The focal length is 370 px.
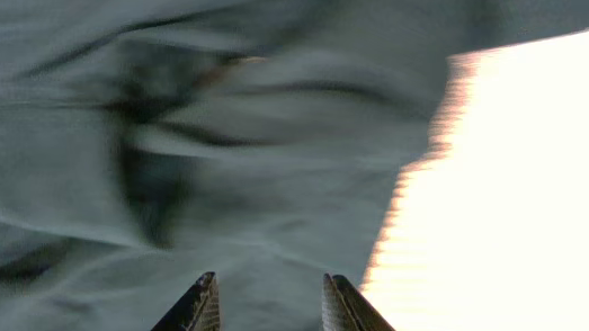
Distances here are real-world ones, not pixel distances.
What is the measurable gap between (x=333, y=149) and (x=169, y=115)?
0.090 metres

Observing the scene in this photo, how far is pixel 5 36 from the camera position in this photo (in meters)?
0.195

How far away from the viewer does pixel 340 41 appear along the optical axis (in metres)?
0.169

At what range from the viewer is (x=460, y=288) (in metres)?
0.208

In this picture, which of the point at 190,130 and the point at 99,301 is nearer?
the point at 190,130

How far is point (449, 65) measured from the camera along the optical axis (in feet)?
0.566

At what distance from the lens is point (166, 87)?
0.192 meters

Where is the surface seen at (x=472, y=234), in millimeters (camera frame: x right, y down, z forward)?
(94, 37, 197)

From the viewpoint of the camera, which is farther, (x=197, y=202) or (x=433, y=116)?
(x=197, y=202)

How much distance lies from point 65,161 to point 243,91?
11.7 cm

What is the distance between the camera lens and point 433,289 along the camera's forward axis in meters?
0.210

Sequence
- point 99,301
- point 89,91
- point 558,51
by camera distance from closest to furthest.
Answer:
point 558,51 < point 89,91 < point 99,301

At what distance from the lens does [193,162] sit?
20.4cm

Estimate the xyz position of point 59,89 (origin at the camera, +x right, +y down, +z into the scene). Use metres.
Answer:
(-0.135, -0.043, 0.201)

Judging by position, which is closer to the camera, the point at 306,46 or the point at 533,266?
the point at 306,46

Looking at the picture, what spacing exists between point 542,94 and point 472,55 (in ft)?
0.121

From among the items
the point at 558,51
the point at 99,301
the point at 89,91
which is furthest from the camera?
the point at 99,301

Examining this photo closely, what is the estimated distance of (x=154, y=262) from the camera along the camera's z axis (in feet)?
0.742

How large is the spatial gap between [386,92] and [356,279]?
0.354ft

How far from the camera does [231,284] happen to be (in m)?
0.227

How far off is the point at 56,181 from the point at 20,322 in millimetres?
127

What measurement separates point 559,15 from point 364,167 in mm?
107

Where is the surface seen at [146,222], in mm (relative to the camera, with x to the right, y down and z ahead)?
(-87, 34, 213)
